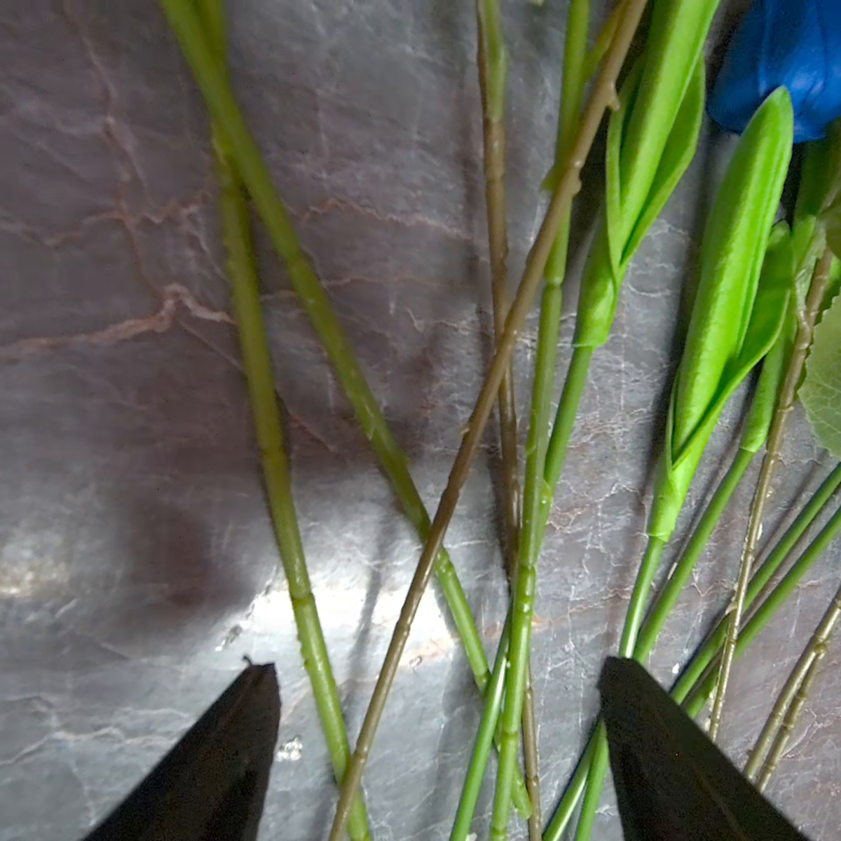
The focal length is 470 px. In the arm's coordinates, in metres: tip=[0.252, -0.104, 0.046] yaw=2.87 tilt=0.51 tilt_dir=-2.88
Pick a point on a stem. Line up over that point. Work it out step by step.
Stem: pixel (603, 94)
Spot straight below the gripper: (397, 613)
Error right in the image ≈ 0.043 m
Error up in the image ≈ 0.111 m
Image right, in the arm's axes = (cos(yaw), sin(yaw)) = (cos(2.87), sin(2.87)) = (-0.963, 0.268)
Image up, in the arm's axes = (-sin(yaw), cos(yaw)) = (-0.268, -0.963)
Move = error right × image right + error up × image up = 0.043 × (-0.963, 0.268) + 0.111 × (-0.268, -0.963) = (-0.071, -0.095) m
New position = tip + move = (0.252, -0.104) + (-0.071, -0.095) = (0.181, -0.199) m
Length of the move = √((-0.071)² + (-0.095)²) = 0.119 m
Lined up already (within 0.02 m)? 0.119 ≥ 0.02, so no
